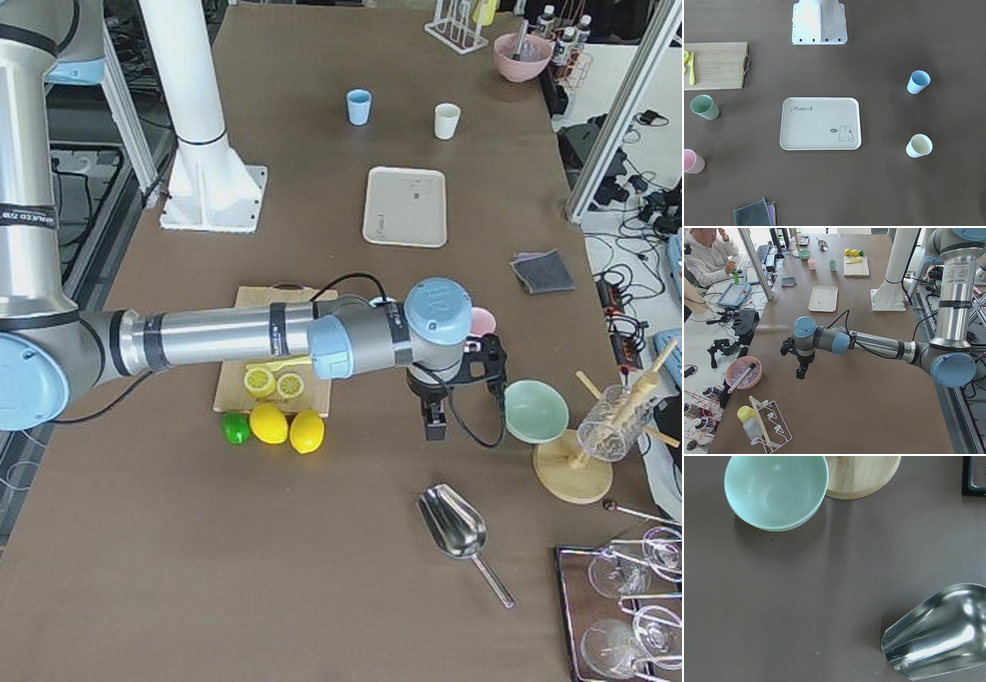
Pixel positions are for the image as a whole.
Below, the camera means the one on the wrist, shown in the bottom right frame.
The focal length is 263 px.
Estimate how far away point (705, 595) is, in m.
0.384
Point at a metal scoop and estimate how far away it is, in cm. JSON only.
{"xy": [937, 634], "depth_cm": 29.9}
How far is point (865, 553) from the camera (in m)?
0.364
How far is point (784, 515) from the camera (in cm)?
37.4
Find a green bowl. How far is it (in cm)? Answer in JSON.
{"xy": [776, 490], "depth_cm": 37.8}
